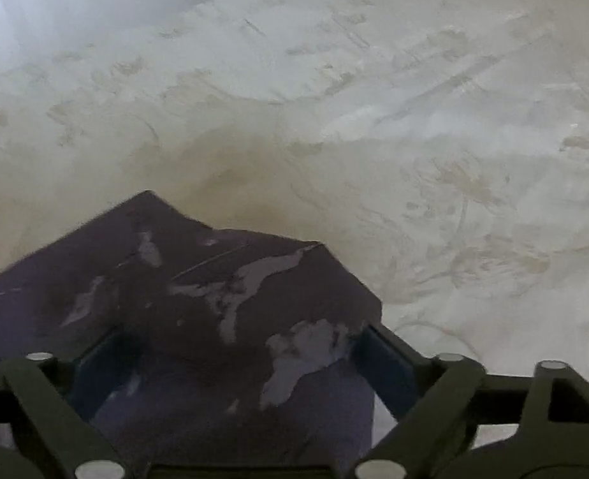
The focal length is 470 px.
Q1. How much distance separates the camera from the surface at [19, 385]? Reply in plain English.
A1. Roughly 7.3 centimetres.

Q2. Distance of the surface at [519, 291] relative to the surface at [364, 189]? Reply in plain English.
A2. I'd say 12.5 centimetres.

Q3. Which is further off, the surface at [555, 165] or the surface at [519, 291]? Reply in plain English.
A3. I think the surface at [555, 165].

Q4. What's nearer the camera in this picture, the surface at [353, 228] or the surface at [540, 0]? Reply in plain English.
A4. The surface at [353, 228] is closest.

